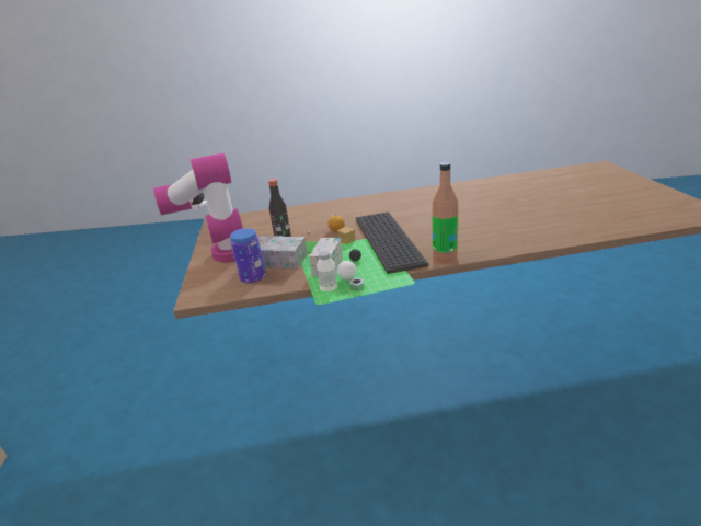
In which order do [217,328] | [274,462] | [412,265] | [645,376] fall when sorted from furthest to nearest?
[217,328] > [645,376] > [274,462] > [412,265]

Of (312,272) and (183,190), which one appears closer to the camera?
(312,272)

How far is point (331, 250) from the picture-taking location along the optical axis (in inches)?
54.41

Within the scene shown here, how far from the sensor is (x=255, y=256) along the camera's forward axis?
4.486ft

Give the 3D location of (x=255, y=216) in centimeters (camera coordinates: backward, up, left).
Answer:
(-188.1, 19.1, 38.8)

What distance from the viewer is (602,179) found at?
1879mm

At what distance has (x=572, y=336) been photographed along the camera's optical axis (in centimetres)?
220.5

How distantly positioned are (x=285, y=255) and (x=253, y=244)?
122mm

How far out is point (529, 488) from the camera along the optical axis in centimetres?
155.2

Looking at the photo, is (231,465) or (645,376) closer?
(231,465)

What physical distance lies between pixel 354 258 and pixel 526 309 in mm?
1378

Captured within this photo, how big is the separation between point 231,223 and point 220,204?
0.069 meters

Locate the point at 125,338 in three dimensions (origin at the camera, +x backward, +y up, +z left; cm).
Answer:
(-255.1, -41.7, 125.0)

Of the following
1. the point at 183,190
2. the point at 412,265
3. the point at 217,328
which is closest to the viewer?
the point at 412,265

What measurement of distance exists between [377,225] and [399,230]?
9.6 cm

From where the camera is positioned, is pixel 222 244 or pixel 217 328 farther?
pixel 217 328

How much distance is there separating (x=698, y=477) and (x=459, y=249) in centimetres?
111.0

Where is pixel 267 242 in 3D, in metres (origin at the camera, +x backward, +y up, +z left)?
(-1.490, 0.066, 0.268)

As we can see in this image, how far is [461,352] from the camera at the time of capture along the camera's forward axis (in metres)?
2.184

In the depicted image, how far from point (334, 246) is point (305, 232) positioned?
31.4 cm

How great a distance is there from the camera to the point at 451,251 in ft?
4.501

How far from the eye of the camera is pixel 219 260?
1.538 metres

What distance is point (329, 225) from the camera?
1651mm
